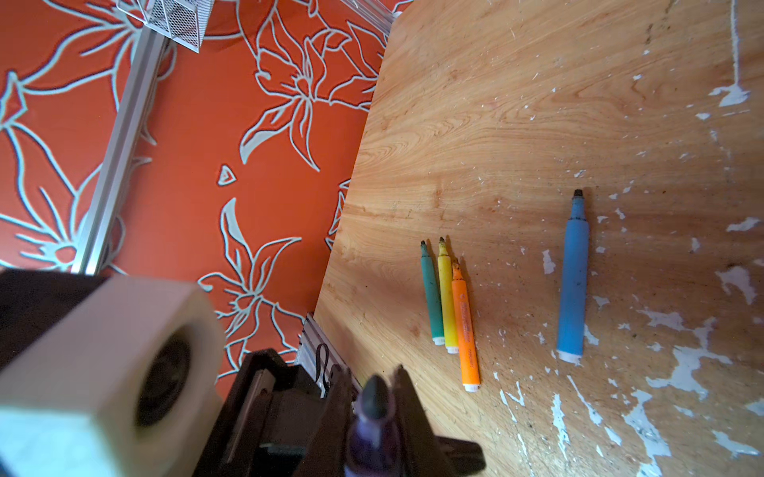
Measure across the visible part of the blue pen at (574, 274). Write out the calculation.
True size ≈ 12.3 cm
Edge pixels: (568, 362), (581, 190)
Size in pixels = √((581 - 568)² + (362 - 190)²) = 172 px
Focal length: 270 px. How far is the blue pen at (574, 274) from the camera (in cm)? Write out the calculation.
Depth = focal length · true size / size in pixels = 270 · 12.3 / 172 = 19.3 cm
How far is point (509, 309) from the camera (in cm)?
24.6
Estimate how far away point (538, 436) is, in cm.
20.4
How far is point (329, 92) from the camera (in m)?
0.65
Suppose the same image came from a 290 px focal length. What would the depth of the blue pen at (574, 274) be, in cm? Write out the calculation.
Depth = focal length · true size / size in pixels = 290 · 12.3 / 172 = 20.7 cm
